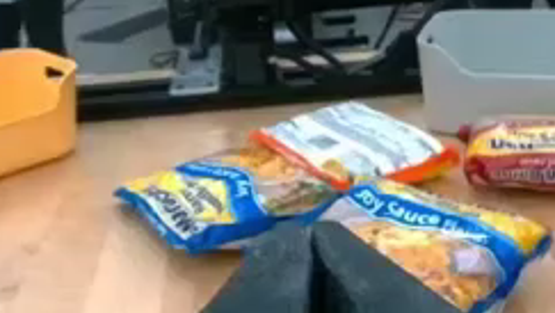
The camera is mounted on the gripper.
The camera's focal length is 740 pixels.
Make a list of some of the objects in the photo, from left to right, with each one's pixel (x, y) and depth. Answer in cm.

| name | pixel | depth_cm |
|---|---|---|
| blue ramen packet | [206, 204] | 47.8 |
| red ramen packet | [343, 145] | 55.9 |

